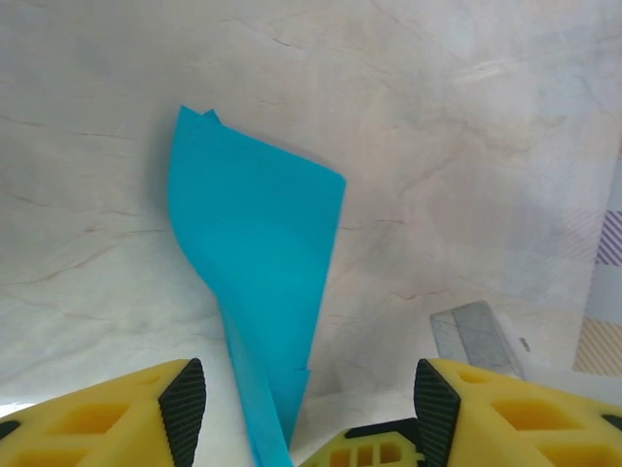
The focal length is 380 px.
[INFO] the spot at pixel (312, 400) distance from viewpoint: 0.207 metres
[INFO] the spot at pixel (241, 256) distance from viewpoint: 0.167 metres
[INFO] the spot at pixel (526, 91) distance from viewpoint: 0.334 metres
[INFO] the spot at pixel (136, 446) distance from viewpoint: 0.060 metres
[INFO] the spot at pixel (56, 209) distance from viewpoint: 0.121 metres
